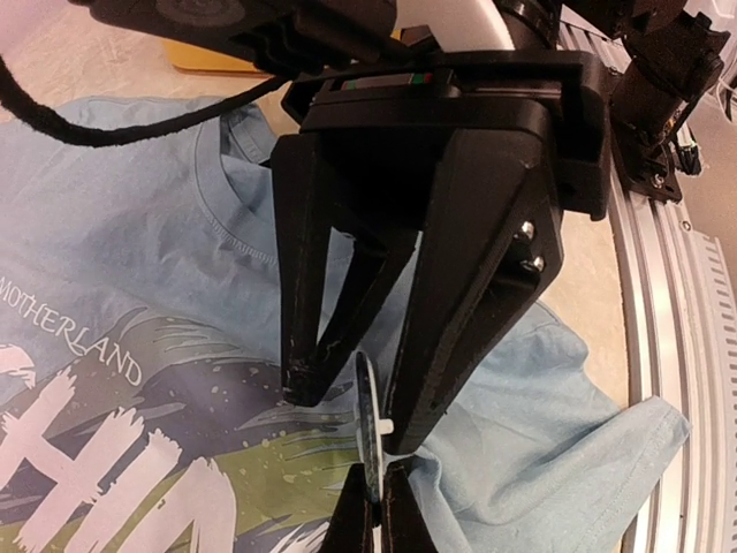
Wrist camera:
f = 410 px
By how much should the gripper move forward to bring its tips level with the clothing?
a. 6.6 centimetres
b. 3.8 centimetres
a
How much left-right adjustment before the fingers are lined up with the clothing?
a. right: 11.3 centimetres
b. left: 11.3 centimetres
b
